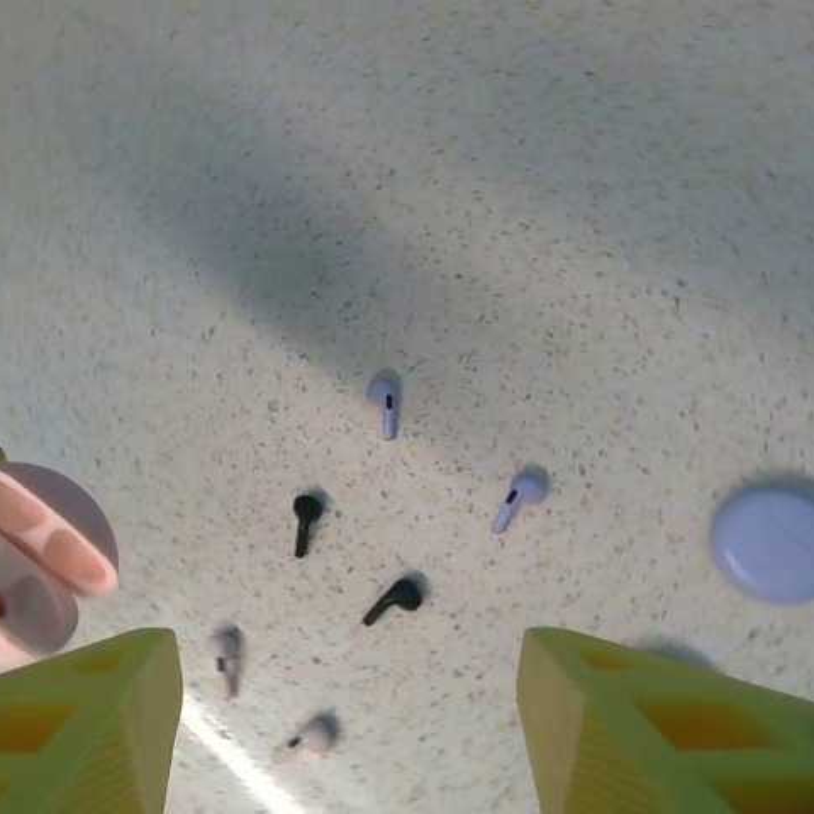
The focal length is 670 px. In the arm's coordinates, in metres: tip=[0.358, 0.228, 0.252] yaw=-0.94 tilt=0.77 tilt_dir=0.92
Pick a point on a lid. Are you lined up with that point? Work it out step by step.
Lid: pixel (36, 507)
Going straight down, the gripper lands at: (483, 617)
Gap right in the image ≈ -0.095 m
Gap up in the image ≈ 0.031 m
Image right, in the arm's axes = (cos(yaw), sin(yaw)) = (cos(-0.94), sin(-0.94)) = (0.590, -0.808)
Image up, in the arm's axes = (-sin(yaw), cos(yaw)) = (0.808, 0.590)
Move = gap right * image right + gap up * image up = -0.095 * (0.590, -0.808) + 0.031 * (0.808, 0.590) = (-0.031, 0.095) m
Goal = tip + move = (0.358, 0.228) + (-0.031, 0.095) = (0.327, 0.323) m
Length of the move = sqrt((-0.031)^2 + 0.095^2) = 0.100 m
Lined up (within 0.02 m)? 0.100 >= 0.02, so no
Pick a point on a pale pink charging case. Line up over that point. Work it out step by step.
Pale pink charging case: pixel (5, 558)
Going straight down, the gripper lands at: (483, 617)
Gap right in the image ≈ -0.104 m
Gap up in the image ≈ 0.019 m
Image right, in the arm's axes = (cos(yaw), sin(yaw)) = (cos(-0.94), sin(-0.94)) = (0.590, -0.808)
Image up, in the arm's axes = (-sin(yaw), cos(yaw)) = (0.808, 0.590)
Move = gap right * image right + gap up * image up = -0.104 * (0.590, -0.808) + 0.019 * (0.808, 0.590) = (-0.046, 0.095) m
Goal = tip + move = (0.358, 0.228) + (-0.046, 0.095) = (0.312, 0.323) m
Length of the move = sqrt((-0.046)^2 + 0.095^2) = 0.106 m
Already lined up (within 0.02 m)? 0.106 >= 0.02, so no
